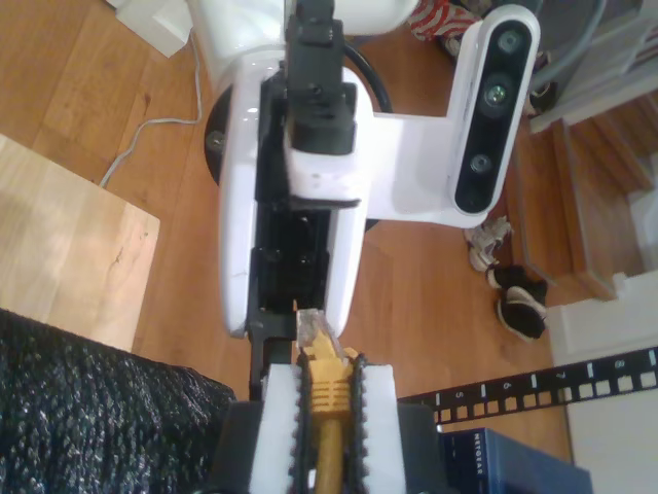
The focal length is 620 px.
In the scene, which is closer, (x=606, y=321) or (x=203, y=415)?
(x=203, y=415)

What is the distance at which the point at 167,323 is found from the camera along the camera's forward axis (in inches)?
65.06

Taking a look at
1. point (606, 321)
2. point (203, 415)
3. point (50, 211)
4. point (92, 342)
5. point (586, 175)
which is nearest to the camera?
point (92, 342)

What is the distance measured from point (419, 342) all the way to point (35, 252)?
203.6 cm

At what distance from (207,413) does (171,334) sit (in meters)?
1.131

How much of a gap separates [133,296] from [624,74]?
368.5 cm

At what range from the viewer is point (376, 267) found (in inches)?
95.35

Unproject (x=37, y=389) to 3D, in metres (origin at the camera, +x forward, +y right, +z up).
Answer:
(0.456, -0.216, -0.105)

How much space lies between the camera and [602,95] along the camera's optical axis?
144.56 inches

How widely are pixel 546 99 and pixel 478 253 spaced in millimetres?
1408

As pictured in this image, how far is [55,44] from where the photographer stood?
1640mm

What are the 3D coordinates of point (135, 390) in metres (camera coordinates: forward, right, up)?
(0.517, -0.165, -0.120)

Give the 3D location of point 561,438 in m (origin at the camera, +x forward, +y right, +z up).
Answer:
(3.257, 1.163, -1.001)

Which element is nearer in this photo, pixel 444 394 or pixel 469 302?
pixel 444 394

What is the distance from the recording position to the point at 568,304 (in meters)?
3.294

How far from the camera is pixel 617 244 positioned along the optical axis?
3.488 m

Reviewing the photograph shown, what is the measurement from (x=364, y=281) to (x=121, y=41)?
1.144m

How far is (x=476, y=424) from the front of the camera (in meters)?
0.534

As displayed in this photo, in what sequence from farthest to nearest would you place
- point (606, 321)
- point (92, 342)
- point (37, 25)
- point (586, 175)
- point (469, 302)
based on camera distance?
point (586, 175), point (606, 321), point (469, 302), point (37, 25), point (92, 342)

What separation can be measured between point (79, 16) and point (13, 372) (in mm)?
1541

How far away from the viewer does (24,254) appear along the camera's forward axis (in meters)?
0.584

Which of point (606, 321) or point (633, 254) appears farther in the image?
point (633, 254)

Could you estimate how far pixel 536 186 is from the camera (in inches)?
127.81
